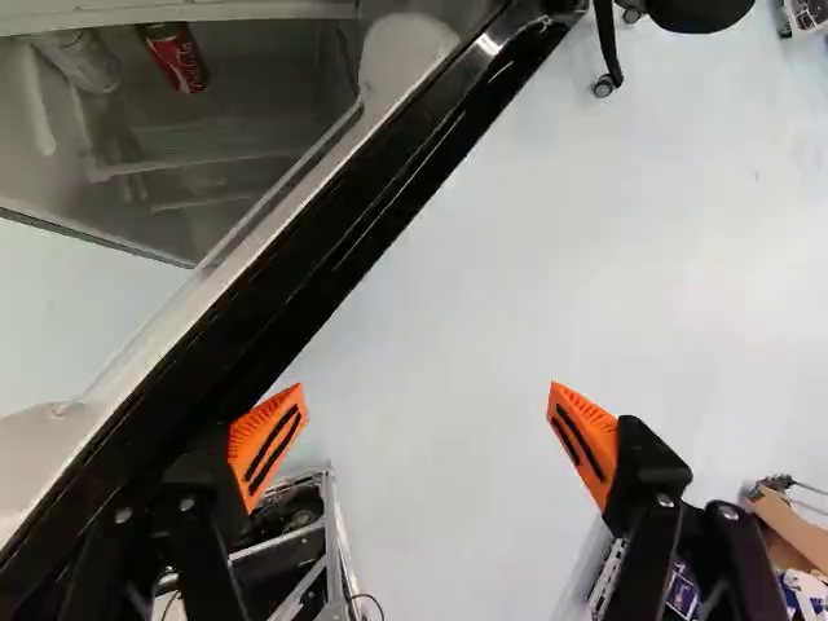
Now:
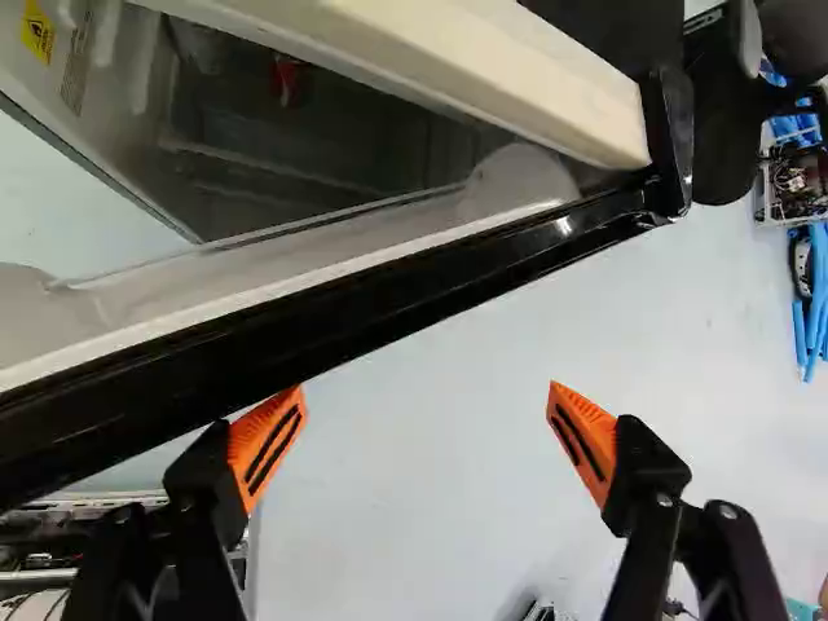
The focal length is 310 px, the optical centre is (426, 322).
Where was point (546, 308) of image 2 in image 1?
[558, 215]
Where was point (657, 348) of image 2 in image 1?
[701, 219]
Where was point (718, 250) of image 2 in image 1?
[747, 84]
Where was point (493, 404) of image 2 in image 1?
[528, 331]
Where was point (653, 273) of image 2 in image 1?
[675, 136]
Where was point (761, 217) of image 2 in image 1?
[788, 33]
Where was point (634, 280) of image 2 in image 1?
[653, 151]
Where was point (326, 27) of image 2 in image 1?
out of view
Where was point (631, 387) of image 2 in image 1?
[680, 270]
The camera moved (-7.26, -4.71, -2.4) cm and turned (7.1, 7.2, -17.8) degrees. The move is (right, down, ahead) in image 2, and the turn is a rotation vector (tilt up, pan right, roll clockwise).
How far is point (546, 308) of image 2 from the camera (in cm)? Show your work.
Same point in image 1: (558, 215)
Lens distortion: small
With the camera's turn undone = (558, 215) rotated by (-7.1, -7.2, 17.8) degrees = (530, 296)
Shift in x = 530 − 546 = -16 px
Pixels from centre = 530 − 426 = 104 px
Depth = (focal length × move right − pixels from centre × move ahead) ÷ shift = (310 × (-7.26) − 104 × (-2.4)) ÷ (-16) = (-2250.6 − (-249.6)) ÷ (-16) = -2001 ÷ (-16) = 125.1 cm
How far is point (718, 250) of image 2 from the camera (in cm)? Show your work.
Same point in image 1: (747, 84)
Lens distortion: too large to triangulate
Estimated depth ≈ 184.6 cm
